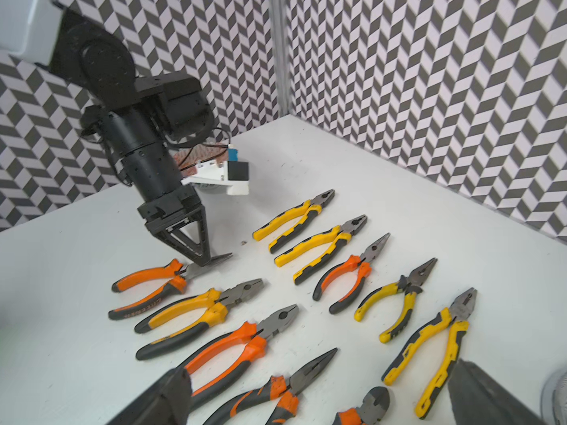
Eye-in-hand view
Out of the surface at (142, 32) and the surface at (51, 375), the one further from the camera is the surface at (142, 32).
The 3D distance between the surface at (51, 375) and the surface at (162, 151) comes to 0.268 meters.
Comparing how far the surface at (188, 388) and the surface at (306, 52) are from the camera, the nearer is the surface at (188, 388).
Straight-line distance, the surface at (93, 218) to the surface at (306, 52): 0.599 meters.
